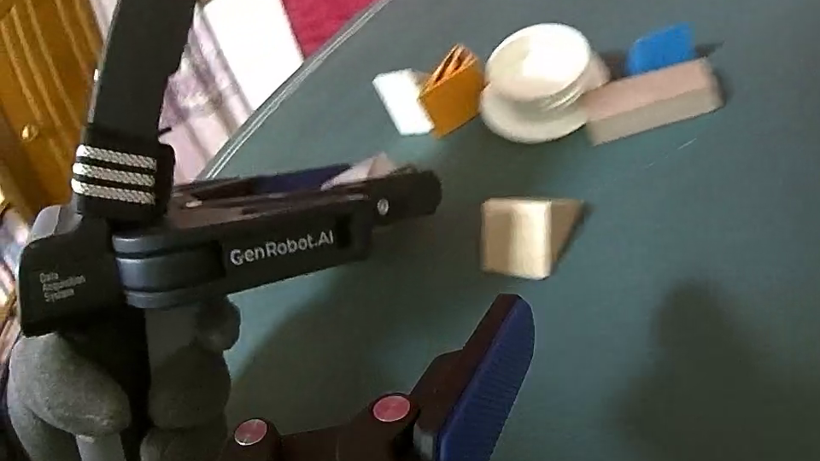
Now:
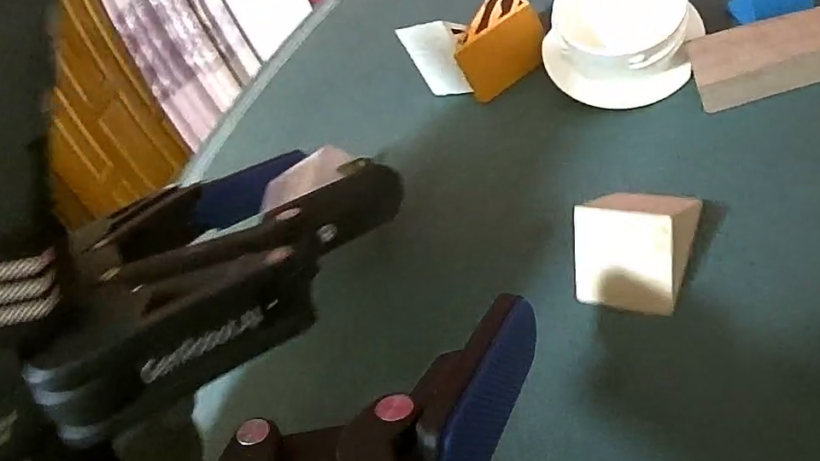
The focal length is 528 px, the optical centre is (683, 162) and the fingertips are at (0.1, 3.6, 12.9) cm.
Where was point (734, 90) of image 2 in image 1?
[614, 126]
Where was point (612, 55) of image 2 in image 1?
[527, 100]
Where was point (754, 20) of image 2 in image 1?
[640, 73]
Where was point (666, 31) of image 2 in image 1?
[568, 80]
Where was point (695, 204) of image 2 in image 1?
[570, 205]
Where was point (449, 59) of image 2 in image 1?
[413, 103]
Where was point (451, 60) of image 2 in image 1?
[415, 103]
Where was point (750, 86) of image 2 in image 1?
[627, 123]
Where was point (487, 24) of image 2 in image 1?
[444, 75]
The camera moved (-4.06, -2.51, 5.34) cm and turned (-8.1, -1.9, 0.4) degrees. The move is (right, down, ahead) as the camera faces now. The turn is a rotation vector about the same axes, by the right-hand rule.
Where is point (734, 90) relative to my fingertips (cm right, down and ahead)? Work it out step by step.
Same point in image 1: (614, 126)
Lens distortion: small
With the camera's turn undone = (614, 126) rotated by (8.1, 1.9, -0.4) degrees = (630, 50)
Parallax in x = 630 - 734 = -104 px
Pixels from centre = 630 - 683 = -53 px
Depth = (focal length * move right - pixels from centre * move ahead) / parallax = (528 * (-4.06) - (-53) * 5.34) / (-104) = (-2143.68 - (-283.02)) / (-104) = -1860.66 / (-104) = 17.9 cm
Right of the camera = (x - centre x) * depth / focal length = (734 - 683) * 17.9 / 528 = 1.7 cm
Down from the camera = (y - centre y) * depth / focal length = (90 - 162) * 17.9 / 528 = -2.4 cm
From the fingertips = (right, down, depth) - fingertips = (1.7, -2.4, 17.9) - (0.1, 3.6, 12.9) = (1.6, -6.0, 5.0) cm
Between the fingers? no
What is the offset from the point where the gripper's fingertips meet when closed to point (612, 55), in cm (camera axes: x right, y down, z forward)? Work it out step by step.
Same point in image 1: (527, 100)
Lens distortion: too large to triangulate
Estimated depth ~ 17.9 cm
Right of the camera = (x - centre x) * depth / focal length = (612 - 683) * 17.9 / 528 = -2.4 cm
Down from the camera = (y - centre y) * depth / focal length = (55 - 162) * 17.9 / 528 = -3.6 cm
From the fingertips = (right, down, depth) - fingertips = (-2.4, -3.6, 17.9) - (0.1, 3.6, 12.9) = (-2.5, -7.2, 5.0) cm
Between the fingers? no
